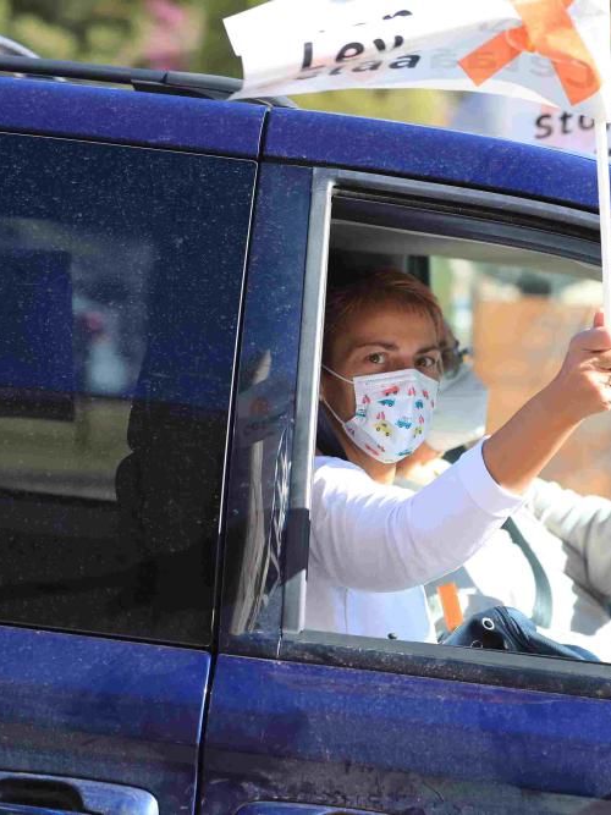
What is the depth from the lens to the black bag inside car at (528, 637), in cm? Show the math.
Edge pixels: (438, 641), (599, 659)
True size across the view ≈ 23.3 cm
Size in pixels = sqrt((599 - 438)^2 + (659 - 641)^2) = 162 px
Focal length ≈ 2900 px
Depth = focal length * true size / size in pixels = 2900 * 23.3 / 162 = 417.1 cm
